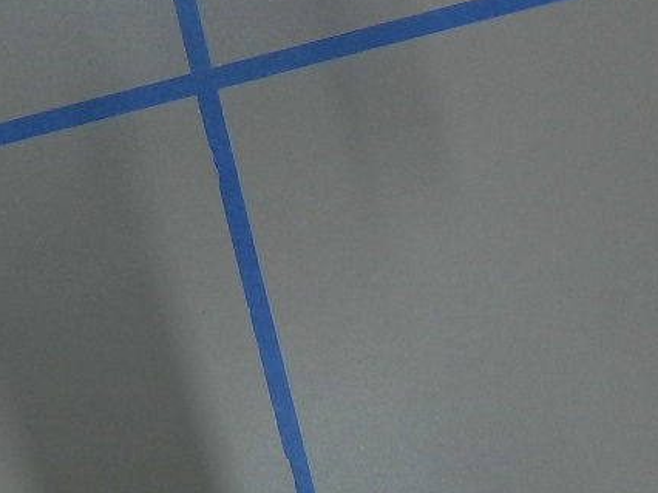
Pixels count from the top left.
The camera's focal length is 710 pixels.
> Give the depth of point (286, 163) relative to the camera. Measure in cm. No need to be exact. Just the number.
34
> distance from camera to point (164, 433), in cm? No need to be exact. Just the number.
34
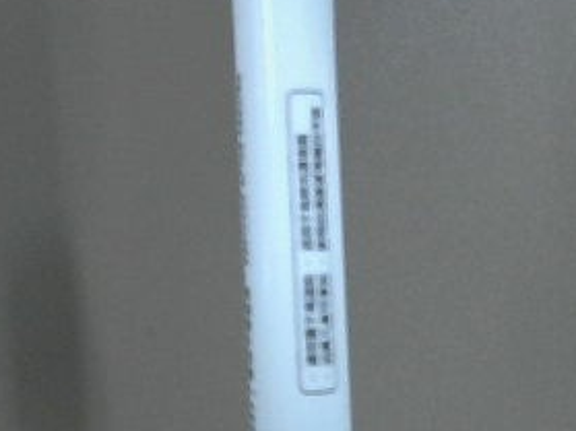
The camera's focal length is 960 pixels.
> Give the depth of point (521, 108) relative to the camera. Measure in cm. No need to be exact. Just the number.
26
> distance from camera to point (62, 244), in cm? No need to be exact. Just the number.
23
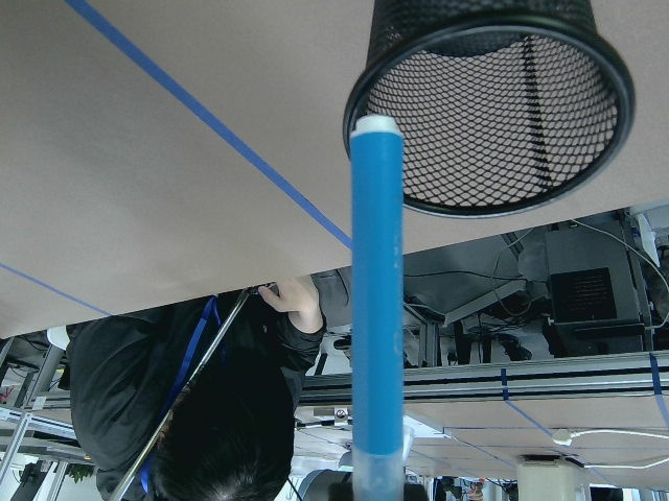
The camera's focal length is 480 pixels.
> Give the depth of point (431, 386) relative to the camera. Measure in cm. No need to be exact. Just the number.
100
> distance from camera to point (225, 208), in cm? No need to be exact. Just the number.
40
